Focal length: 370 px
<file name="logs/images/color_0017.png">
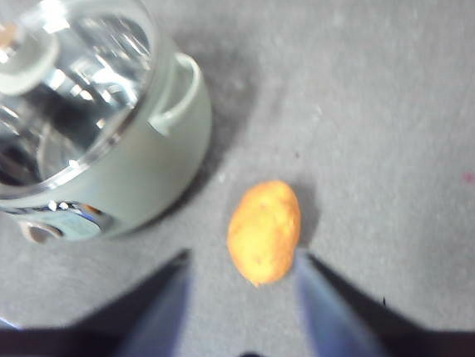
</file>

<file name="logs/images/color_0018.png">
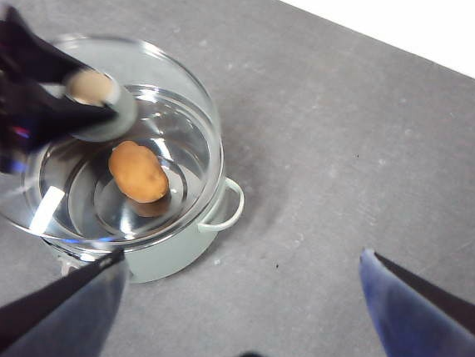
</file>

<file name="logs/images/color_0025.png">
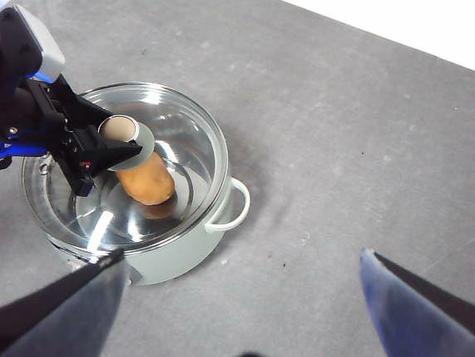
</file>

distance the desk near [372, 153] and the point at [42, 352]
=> About 61.1 centimeters.
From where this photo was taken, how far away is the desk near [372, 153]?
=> About 62.4 centimeters.
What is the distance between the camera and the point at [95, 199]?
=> About 53.8 centimeters.
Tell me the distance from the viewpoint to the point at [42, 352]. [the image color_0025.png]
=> About 8.0 centimeters.
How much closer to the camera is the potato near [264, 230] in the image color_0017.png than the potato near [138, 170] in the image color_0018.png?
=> 16.5 centimeters.
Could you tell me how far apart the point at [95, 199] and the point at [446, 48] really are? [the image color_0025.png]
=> About 68.8 centimeters.
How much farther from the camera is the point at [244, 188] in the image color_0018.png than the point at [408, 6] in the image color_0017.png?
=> 16.7 centimeters.
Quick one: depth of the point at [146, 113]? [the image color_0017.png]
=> About 32.0 centimeters.
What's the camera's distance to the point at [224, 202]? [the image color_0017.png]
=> About 40.6 centimeters.
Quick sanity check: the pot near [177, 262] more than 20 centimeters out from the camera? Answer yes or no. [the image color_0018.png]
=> Yes.
